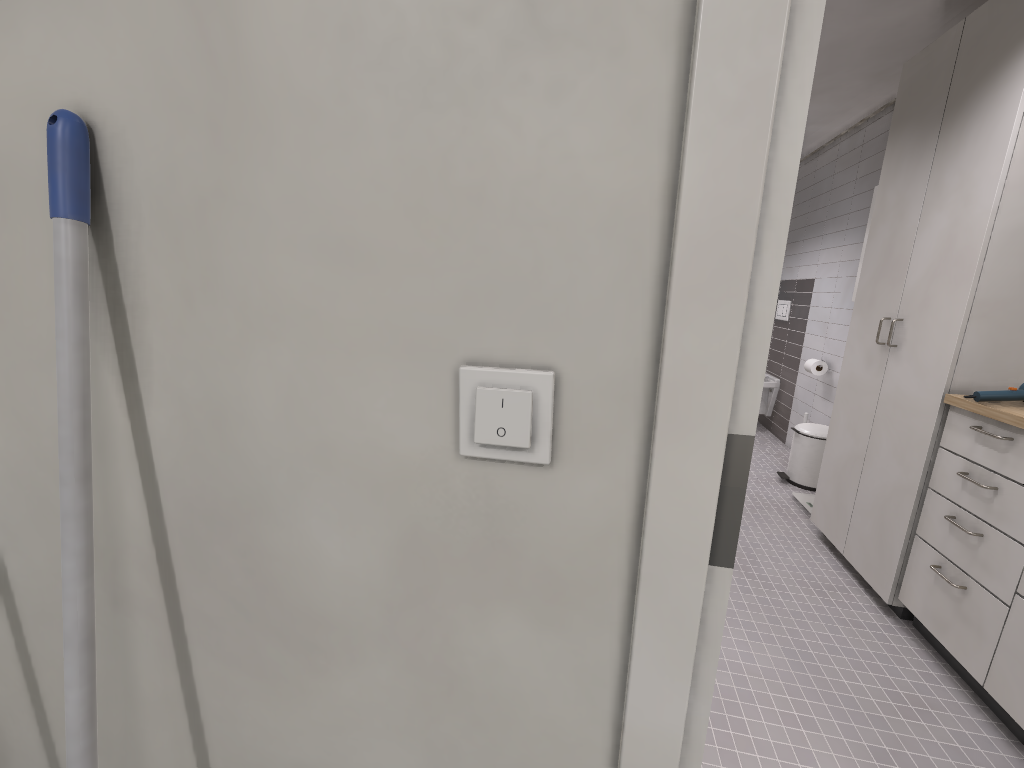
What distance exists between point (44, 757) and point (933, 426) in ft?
7.649

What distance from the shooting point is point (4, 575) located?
578 millimetres

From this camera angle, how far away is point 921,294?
1497mm

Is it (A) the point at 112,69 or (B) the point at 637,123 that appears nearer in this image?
(B) the point at 637,123

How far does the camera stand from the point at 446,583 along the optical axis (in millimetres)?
426

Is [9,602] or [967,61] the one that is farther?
[967,61]

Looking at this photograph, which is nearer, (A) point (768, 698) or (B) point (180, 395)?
(B) point (180, 395)

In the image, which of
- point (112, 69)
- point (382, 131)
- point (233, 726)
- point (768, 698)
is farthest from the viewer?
point (768, 698)

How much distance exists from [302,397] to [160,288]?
18.3 centimetres

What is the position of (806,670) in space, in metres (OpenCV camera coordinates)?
(0.955, 0.929, 1.350)

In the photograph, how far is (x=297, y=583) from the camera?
1.535 ft

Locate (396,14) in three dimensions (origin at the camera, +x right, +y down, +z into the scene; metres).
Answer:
(-0.088, -0.283, 0.319)

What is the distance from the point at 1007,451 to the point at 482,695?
5.254ft

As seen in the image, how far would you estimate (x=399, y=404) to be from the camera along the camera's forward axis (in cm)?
39.2

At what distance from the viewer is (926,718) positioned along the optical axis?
3.954 feet

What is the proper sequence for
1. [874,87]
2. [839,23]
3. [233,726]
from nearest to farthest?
[233,726] → [839,23] → [874,87]

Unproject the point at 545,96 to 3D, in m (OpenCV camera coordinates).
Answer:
(0.025, -0.214, 0.310)

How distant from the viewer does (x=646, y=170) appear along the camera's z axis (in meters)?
0.307

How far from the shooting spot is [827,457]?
2.020m

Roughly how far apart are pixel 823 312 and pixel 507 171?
133.67 inches

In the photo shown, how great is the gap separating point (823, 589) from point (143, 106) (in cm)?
237.7

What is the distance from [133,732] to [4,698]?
0.828 feet

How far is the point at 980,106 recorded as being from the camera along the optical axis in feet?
4.294
